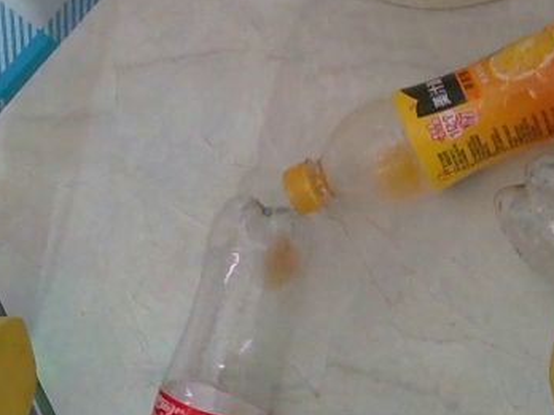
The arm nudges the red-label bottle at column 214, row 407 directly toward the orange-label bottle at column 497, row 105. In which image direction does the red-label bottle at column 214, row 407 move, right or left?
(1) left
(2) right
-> (2) right
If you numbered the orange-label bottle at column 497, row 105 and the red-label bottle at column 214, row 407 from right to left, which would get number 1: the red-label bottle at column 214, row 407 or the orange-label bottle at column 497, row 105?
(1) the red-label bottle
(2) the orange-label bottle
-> (2) the orange-label bottle
